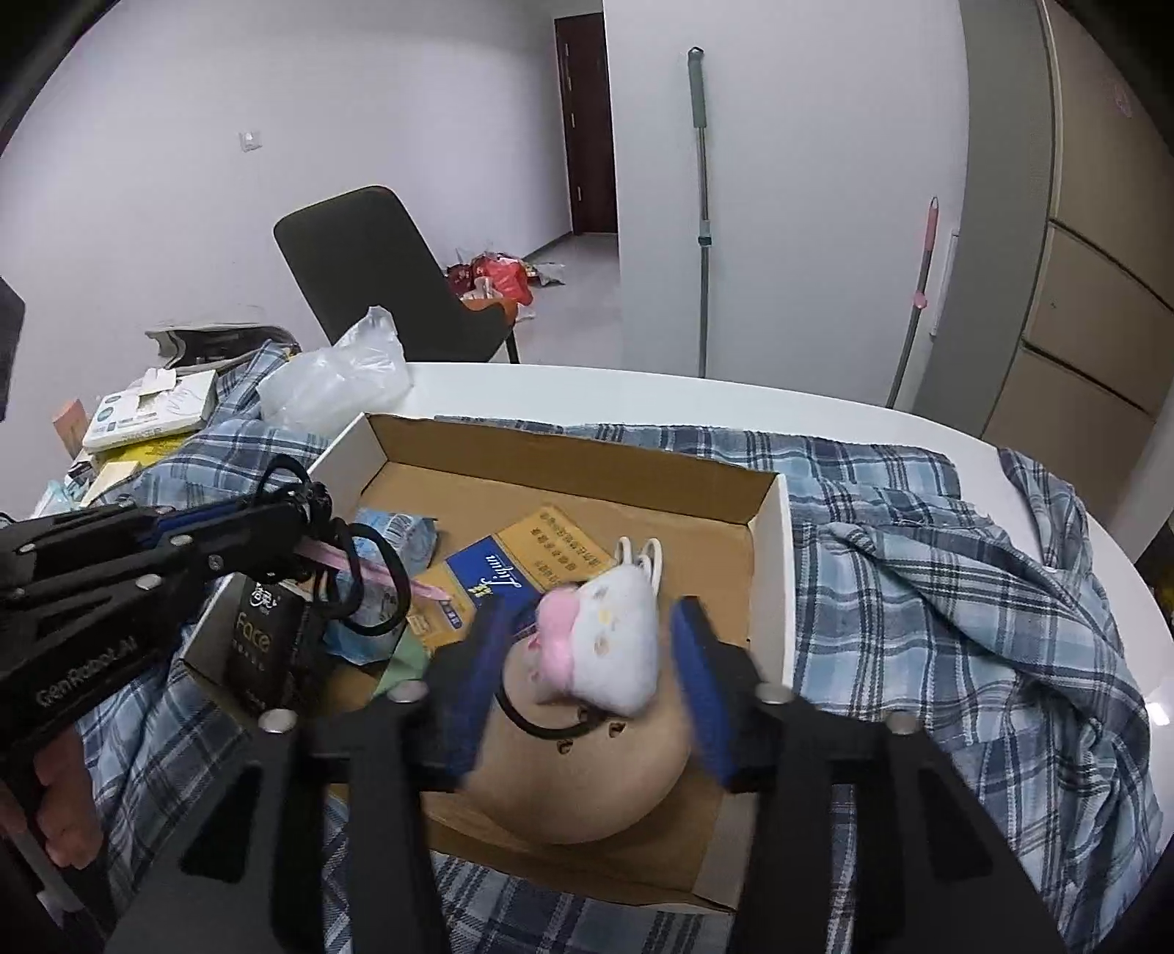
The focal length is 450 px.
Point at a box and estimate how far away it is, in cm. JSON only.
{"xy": [719, 521], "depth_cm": 22.4}
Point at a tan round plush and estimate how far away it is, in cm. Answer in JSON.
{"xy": [588, 789], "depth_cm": 10.5}
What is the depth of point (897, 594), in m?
0.185
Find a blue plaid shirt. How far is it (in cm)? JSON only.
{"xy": [919, 607], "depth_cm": 17.5}
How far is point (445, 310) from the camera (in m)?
0.878
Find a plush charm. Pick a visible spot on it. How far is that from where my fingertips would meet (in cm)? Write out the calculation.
Where the fingertips would meet: at (589, 614), depth ≈ 12.9 cm
Plush charm: at (593, 650), depth ≈ 10.4 cm
Forward = object depth - fingertip depth = 10.4 - 12.9 = -2.5 cm
Right of the fingertips ≈ 0.1 cm
Down from the fingertips ≈ 0.2 cm
Distance = sqrt(forward^2 + right^2 + down^2) = sqrt((-2.5)^2 + 0.1^2 + 0.2^2) = 2.5 cm
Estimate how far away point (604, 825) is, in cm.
9.9
